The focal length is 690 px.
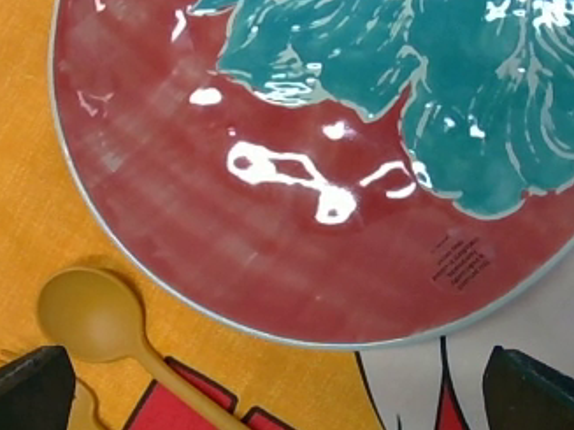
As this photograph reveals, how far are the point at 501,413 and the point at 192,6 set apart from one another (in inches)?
7.84

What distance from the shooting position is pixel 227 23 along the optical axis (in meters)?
0.272

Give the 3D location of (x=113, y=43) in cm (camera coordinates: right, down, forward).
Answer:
(-6.7, -6.6, 27.1)

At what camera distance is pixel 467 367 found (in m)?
0.261

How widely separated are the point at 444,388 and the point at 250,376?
7.6 centimetres

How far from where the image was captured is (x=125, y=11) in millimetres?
271

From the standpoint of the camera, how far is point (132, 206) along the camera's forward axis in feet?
0.866

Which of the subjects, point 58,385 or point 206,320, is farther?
point 206,320

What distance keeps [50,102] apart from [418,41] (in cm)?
15.2

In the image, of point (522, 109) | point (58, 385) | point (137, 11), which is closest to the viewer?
point (58, 385)

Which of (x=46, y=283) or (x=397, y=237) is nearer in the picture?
(x=397, y=237)

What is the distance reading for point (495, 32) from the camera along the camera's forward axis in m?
0.254

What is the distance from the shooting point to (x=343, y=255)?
0.257 meters

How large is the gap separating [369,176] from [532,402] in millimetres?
152

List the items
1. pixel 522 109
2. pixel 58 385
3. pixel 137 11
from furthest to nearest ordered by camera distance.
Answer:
1. pixel 137 11
2. pixel 522 109
3. pixel 58 385

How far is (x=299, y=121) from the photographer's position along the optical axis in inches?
10.49

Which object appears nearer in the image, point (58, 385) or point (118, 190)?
point (58, 385)

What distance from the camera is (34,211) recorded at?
0.957 feet

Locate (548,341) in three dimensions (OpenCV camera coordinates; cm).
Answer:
(9.7, 4.7, 25.6)

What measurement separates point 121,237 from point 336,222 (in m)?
0.081

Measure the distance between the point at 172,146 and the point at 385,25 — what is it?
0.301 feet

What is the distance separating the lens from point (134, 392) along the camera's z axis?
0.282m

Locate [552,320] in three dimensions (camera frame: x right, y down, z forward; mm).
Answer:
(98, 39, 256)
